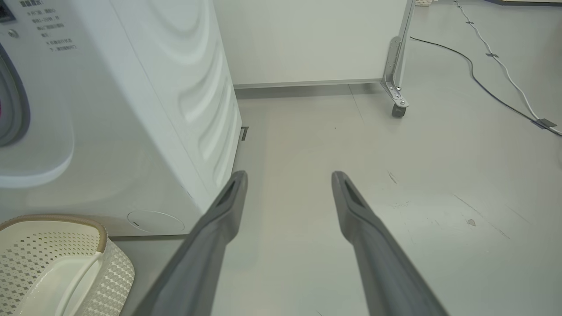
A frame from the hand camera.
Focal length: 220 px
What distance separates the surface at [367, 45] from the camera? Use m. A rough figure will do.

0.77 meters

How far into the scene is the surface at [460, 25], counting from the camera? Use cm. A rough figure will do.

152 centimeters

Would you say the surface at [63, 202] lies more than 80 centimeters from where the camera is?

no

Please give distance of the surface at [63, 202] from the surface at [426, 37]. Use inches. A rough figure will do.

77 inches

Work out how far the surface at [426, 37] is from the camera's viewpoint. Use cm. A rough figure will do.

140 centimeters

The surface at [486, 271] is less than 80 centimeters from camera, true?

yes

